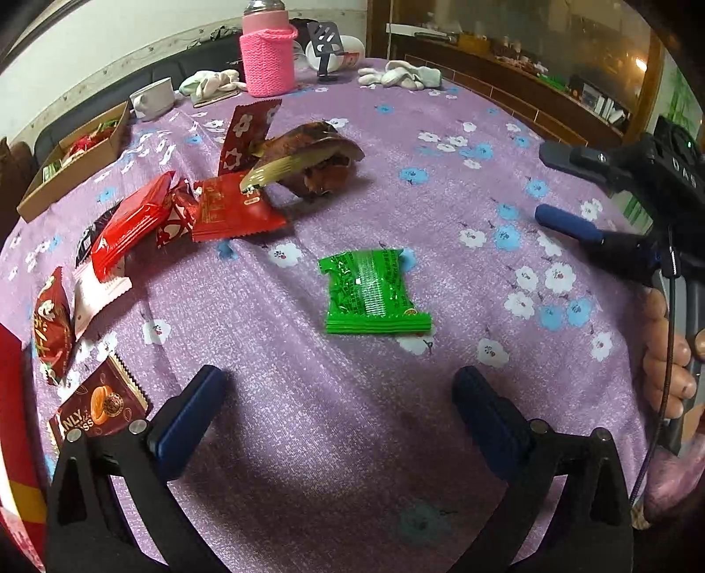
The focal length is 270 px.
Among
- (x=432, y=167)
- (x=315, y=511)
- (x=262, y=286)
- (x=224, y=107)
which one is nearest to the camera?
(x=315, y=511)

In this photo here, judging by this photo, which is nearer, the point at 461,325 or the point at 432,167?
the point at 461,325

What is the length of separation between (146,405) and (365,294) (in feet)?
0.390

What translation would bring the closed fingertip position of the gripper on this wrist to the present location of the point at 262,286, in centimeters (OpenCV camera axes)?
(-3.9, -3.6, 0.6)

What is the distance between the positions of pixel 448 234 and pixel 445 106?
0.270m

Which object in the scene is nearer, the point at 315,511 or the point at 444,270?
the point at 315,511

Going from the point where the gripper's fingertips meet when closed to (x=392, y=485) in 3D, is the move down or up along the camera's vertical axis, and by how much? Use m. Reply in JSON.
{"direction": "down", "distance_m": 0.041}

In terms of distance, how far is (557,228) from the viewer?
15.2 centimetres

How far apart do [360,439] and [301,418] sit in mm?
25

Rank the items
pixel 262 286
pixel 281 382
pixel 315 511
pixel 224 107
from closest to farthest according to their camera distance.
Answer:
pixel 315 511
pixel 281 382
pixel 262 286
pixel 224 107

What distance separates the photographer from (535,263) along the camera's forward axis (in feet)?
0.484

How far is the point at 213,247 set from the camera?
153mm

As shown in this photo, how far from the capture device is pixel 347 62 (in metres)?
0.400

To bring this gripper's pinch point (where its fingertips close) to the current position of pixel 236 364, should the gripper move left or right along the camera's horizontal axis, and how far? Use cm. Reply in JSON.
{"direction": "left", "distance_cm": 4.6}

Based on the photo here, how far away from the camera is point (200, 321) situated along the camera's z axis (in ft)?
0.409

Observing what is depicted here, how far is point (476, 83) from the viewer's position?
0.709 m

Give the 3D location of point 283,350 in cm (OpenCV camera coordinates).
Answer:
(-2.5, 2.7, 11.7)

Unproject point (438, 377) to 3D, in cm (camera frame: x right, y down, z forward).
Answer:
(4.4, 3.9, 11.1)

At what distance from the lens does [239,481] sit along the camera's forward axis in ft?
0.274

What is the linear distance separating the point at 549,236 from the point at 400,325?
0.500ft

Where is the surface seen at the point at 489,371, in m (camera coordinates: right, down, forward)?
(0.071, 0.039, 0.111)

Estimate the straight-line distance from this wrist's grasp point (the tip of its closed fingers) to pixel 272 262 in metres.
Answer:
0.063

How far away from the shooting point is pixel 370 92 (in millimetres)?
324

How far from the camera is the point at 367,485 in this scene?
0.278ft

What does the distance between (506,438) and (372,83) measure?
48.4 centimetres

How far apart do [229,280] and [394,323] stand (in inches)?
3.49

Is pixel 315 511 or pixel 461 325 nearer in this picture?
pixel 315 511
